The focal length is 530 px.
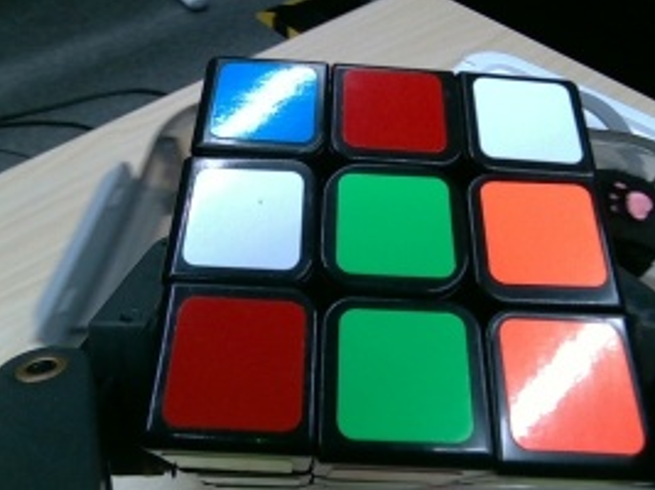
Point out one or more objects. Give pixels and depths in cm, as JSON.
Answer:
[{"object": "scrambled puzzle cube", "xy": [401, 273], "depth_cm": 7.3}]

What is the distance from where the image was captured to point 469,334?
7.0 cm

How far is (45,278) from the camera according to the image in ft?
1.084

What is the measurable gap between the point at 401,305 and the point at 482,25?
0.544 m

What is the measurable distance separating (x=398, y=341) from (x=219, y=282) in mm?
25

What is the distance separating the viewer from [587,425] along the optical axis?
65 millimetres

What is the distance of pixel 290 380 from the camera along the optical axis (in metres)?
0.067

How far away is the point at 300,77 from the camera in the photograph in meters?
0.088

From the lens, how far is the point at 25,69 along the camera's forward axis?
1.493 metres

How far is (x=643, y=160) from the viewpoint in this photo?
232mm

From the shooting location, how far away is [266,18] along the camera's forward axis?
171.6 cm

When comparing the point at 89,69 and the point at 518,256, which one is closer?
the point at 518,256

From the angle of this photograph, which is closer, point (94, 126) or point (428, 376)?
point (428, 376)

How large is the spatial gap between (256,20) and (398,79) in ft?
5.858

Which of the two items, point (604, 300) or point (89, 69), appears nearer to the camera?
point (604, 300)

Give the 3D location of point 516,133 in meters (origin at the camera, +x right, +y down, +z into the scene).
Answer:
(0.030, -0.018, 0.084)

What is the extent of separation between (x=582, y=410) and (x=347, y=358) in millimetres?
30

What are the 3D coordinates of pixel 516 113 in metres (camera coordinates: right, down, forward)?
(0.031, -0.021, 0.086)
